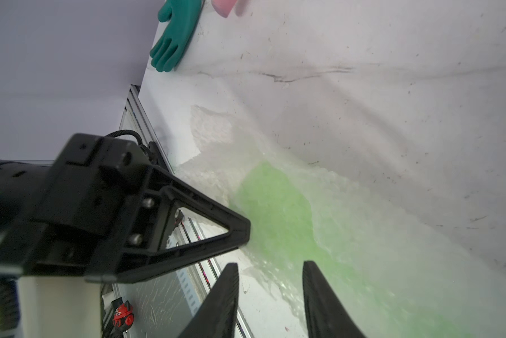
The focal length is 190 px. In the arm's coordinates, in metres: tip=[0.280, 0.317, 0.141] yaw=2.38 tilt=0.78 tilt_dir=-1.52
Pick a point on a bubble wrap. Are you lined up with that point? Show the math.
Bubble wrap: at (352, 210)
Where the gripper would land if lowered vertically: (339, 223)
Gap right in the image ≈ 0.012 m
Gap up in the image ≈ 0.013 m
Image right, in the arm's axes = (cos(yaw), sin(yaw)) = (cos(2.38), sin(2.38)) = (-0.724, 0.690)
Image up, in the arm's axes = (-sin(yaw), cos(yaw)) = (-0.690, -0.724)
Move = gap right × image right + gap up × image up = 0.012 × (-0.724, 0.690) + 0.013 × (-0.690, -0.724) = (-0.018, -0.001) m
Goal = tip + move = (0.280, 0.317) + (-0.018, -0.001) = (0.262, 0.316) m
Length of the move = √((-0.018)² + (-0.001)²) = 0.018 m
Lined up (within 0.02 m)? 0.018 < 0.02, so yes
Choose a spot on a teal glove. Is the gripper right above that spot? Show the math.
Teal glove: at (173, 36)
Where the gripper would land if lowered vertically: (339, 223)
Gap right in the image ≈ -0.297 m
Gap up in the image ≈ 0.286 m
Image right, in the arm's axes = (cos(yaw), sin(yaw)) = (cos(2.38), sin(2.38)) = (-0.724, 0.690)
Image up, in the arm's axes = (-sin(yaw), cos(yaw)) = (-0.690, -0.724)
Move = gap right × image right + gap up × image up = -0.297 × (-0.724, 0.690) + 0.286 × (-0.690, -0.724) = (0.018, -0.412) m
Goal = tip + move = (0.280, 0.317) + (0.018, -0.412) = (0.298, -0.095) m
Length of the move = √(0.018² + (-0.412)²) = 0.412 m
Lined up (within 0.02 m)? 0.412 ≥ 0.02, so no
